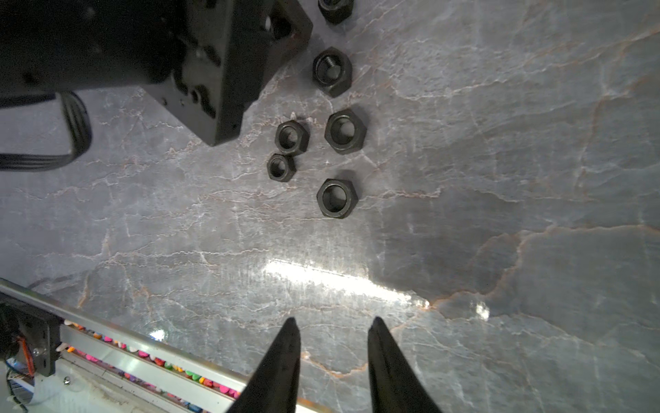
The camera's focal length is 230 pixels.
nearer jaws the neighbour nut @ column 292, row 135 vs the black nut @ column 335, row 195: the black nut
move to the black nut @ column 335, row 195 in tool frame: 0.3 cm to the right; 2.1 cm up; 8.1 cm forward
